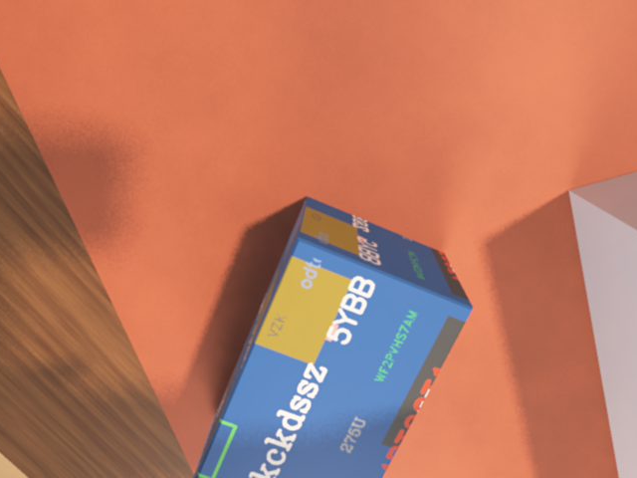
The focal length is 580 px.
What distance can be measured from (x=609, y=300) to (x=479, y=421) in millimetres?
85

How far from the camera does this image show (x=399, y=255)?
0.678 ft

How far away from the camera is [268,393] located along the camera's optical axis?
19.6 centimetres

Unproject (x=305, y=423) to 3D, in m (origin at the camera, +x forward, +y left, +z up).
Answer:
(0.199, 0.004, -0.063)

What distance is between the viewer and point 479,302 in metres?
0.24

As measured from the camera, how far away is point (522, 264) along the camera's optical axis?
0.24 meters

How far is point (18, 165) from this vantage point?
0.23m

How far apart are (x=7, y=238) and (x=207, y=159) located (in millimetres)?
89

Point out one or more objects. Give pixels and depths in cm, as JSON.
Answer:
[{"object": "box", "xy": [336, 354], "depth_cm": 19.0}]

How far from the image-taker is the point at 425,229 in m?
0.23

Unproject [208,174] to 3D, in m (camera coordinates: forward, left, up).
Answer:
(0.232, 0.043, 0.025)

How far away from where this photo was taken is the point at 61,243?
0.24m

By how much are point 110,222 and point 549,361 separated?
0.20 meters

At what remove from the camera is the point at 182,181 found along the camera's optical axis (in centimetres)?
23.3

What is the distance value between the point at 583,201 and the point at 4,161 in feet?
0.73
